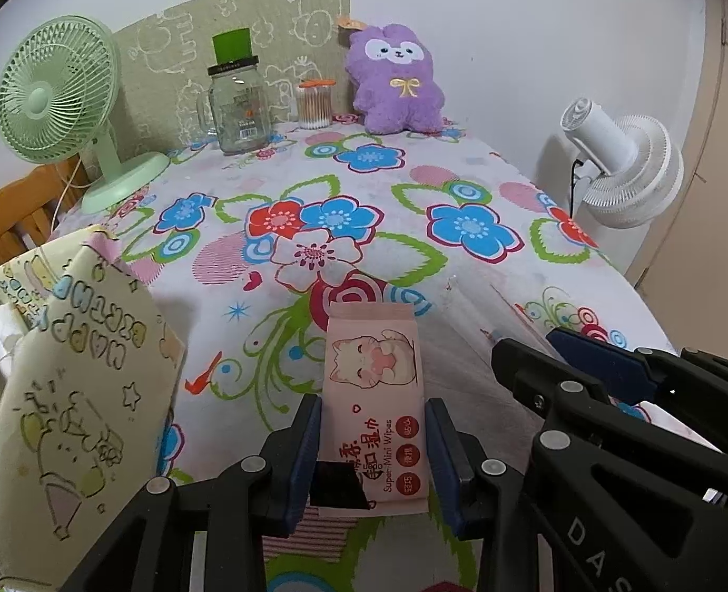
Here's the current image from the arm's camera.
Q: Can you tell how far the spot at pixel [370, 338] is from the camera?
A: Somewhere near 137 millimetres.
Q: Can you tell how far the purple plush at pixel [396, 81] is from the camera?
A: Somewhere near 392 millimetres.
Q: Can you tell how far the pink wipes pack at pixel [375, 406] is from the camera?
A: Somewhere near 118 millimetres.
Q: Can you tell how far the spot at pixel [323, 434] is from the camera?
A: Somewhere near 111 millimetres.
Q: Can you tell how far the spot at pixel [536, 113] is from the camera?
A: Somewhere near 569 millimetres.
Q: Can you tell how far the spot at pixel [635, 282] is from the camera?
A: Somewhere near 941 millimetres.
